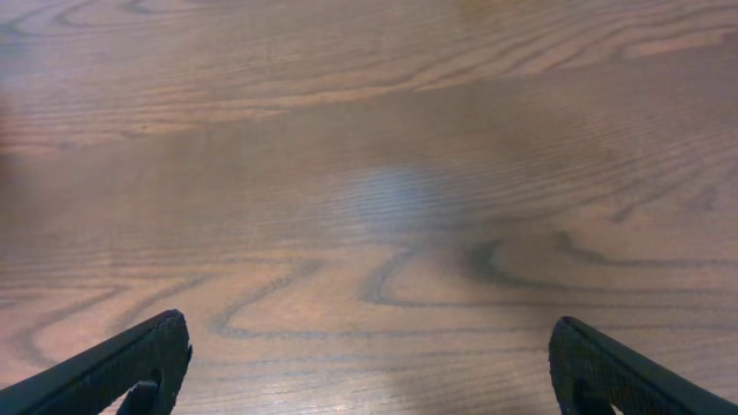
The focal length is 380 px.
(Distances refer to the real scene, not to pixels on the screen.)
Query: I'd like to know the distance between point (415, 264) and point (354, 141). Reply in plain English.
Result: Measured point to point, point (415, 264) and point (354, 141) are 5.7 inches apart.
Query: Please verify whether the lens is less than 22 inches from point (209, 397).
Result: yes
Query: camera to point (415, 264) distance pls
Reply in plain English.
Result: The depth of point (415, 264) is 13.0 inches.
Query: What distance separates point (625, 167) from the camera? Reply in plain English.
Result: From the lens, point (625, 167) is about 13.4 inches away.
